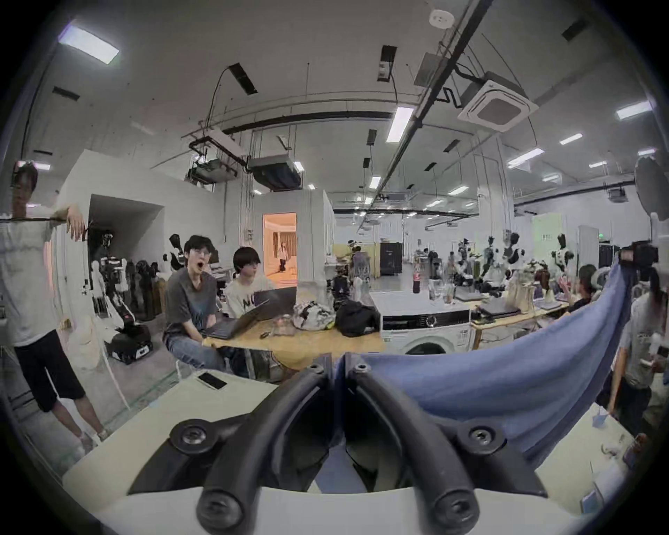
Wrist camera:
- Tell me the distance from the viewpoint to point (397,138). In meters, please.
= 3.276
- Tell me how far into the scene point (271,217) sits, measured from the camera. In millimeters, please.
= 5913
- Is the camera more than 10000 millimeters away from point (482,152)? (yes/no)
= No.
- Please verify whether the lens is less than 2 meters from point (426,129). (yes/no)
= No.
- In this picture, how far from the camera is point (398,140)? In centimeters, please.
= 334.1
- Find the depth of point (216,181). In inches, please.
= 189.4
